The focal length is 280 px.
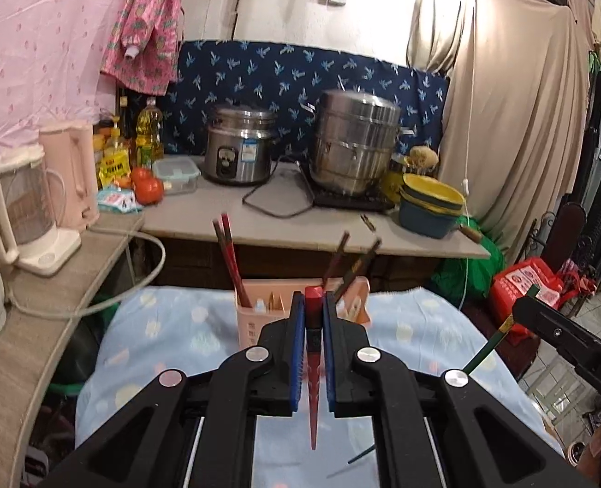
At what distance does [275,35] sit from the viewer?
0.97m

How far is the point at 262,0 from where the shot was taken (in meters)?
0.88

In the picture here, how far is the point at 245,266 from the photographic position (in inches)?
33.33

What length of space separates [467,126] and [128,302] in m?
1.26

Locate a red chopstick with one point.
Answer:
(312,369)

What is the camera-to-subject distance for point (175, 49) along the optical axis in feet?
2.63

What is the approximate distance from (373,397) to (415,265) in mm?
961

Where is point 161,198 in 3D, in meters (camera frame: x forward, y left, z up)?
(0.754, 0.409, 0.126)

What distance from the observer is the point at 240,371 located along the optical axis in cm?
7.4

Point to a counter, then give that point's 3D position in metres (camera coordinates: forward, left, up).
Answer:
[294,220], at (0.791, 0.017, 0.064)

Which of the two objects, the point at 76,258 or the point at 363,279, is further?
the point at 76,258

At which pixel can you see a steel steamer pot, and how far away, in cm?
(354,138), 78.7 cm

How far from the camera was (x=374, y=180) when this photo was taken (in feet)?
2.90

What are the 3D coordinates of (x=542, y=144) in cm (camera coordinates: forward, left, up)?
(90.2, -112.5, 44.7)

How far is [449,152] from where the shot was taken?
41.00 inches

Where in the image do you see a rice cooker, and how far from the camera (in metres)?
(238, 152), 0.856 metres

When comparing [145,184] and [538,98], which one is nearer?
[145,184]

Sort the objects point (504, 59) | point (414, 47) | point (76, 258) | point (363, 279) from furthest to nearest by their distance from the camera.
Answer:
point (414, 47) → point (504, 59) → point (76, 258) → point (363, 279)

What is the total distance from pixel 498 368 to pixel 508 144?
3.441 feet

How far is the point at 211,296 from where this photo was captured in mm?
500

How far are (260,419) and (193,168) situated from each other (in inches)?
29.86

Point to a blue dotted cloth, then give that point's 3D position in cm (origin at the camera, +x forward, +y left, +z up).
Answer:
[428, 341], at (47.3, -23.8, -18.6)

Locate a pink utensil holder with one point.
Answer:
(258, 318)
